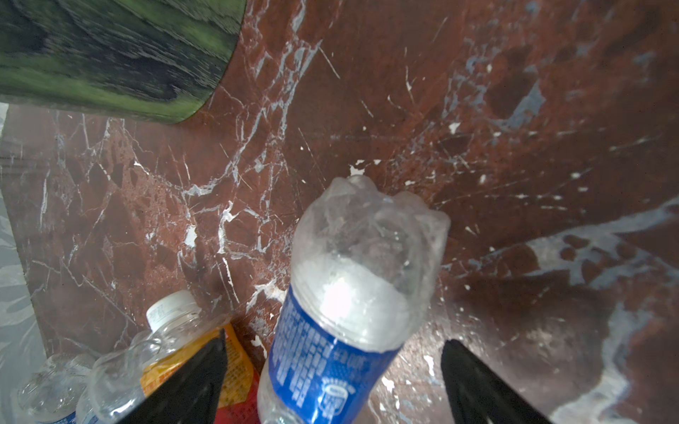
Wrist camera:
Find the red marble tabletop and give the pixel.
(515, 110)

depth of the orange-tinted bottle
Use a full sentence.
Seen from the camera, the orange-tinted bottle lies at a depth of 0.167 m.

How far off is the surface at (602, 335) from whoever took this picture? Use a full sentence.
Looking through the camera, the surface at (602, 335) is about 0.092 m away.

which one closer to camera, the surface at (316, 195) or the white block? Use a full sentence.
I don't see the white block anywhere in the frame.

